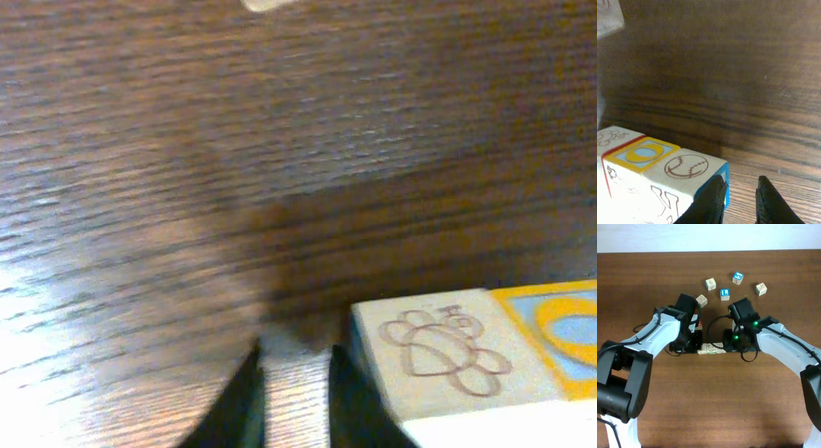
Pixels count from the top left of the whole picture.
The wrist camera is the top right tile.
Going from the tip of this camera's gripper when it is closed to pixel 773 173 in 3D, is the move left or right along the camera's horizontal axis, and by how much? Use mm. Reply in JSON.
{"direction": "right", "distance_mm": 24}

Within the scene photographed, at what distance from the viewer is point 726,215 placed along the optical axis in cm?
13.4

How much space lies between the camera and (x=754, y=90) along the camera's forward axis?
108 millimetres

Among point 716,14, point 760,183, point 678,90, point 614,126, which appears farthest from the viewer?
point 614,126

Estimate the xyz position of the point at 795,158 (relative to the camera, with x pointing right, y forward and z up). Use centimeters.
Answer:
(4.8, 10.6, -2.6)

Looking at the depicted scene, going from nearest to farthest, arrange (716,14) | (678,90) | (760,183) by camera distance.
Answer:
(760,183) → (716,14) → (678,90)

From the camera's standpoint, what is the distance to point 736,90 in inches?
4.43

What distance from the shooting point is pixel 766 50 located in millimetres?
101

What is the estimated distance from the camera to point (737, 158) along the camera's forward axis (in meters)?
0.12

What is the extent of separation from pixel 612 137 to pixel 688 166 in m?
0.06

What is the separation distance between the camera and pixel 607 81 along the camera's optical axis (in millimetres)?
152

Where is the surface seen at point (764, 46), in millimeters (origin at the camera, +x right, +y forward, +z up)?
(29, 101, 34)

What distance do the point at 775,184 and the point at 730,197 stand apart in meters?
0.03

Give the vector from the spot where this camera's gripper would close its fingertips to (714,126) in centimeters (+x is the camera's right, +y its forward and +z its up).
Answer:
(-1.0, 3.0, 2.6)

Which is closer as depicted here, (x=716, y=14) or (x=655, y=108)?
(x=716, y=14)

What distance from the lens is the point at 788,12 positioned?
92mm

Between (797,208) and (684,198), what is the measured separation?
67mm

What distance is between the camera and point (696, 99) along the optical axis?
4.92 inches

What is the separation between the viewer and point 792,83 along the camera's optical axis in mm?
99

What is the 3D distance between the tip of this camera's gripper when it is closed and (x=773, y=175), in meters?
0.03

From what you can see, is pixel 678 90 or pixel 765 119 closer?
pixel 765 119

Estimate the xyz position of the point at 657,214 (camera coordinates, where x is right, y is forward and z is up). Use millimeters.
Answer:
(-26, 108, -53)

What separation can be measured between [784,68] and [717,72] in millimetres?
37

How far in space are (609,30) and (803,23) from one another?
0.12 m

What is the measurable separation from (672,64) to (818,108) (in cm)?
8.7

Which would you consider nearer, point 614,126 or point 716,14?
point 716,14

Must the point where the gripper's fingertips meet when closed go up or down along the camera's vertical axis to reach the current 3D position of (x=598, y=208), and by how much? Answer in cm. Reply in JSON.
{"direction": "down", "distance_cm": 5.0}
